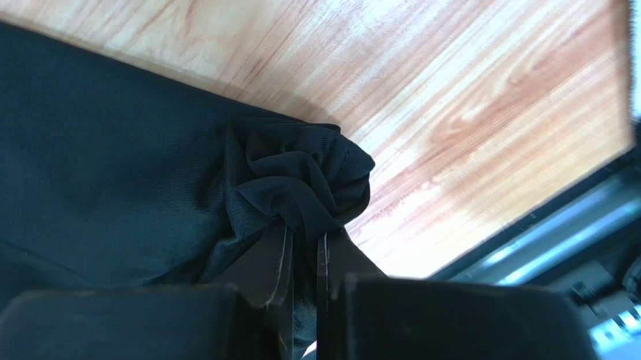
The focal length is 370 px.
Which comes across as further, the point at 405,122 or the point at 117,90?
the point at 405,122

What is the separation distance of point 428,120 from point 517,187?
6.7 cm

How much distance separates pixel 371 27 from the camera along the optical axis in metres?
0.138

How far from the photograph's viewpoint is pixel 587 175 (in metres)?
0.194

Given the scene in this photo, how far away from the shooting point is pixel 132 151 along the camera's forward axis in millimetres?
148

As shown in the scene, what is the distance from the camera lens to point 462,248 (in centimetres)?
21.1

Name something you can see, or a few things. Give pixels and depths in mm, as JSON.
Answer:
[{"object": "shirt", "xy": [305, 173], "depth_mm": 142}]

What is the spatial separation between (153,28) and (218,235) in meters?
0.090

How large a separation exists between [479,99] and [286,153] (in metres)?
0.086

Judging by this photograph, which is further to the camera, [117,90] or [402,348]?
[117,90]

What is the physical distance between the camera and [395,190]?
18.2cm

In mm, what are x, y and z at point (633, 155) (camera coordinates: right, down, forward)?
(155, -12, 190)

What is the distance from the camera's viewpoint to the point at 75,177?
150 millimetres

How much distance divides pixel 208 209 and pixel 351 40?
92 mm

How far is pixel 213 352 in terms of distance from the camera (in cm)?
3.2

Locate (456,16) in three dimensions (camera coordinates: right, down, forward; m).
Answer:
(0.051, -0.061, 0.140)

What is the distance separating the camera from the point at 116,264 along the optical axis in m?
0.176

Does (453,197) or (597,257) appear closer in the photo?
(453,197)
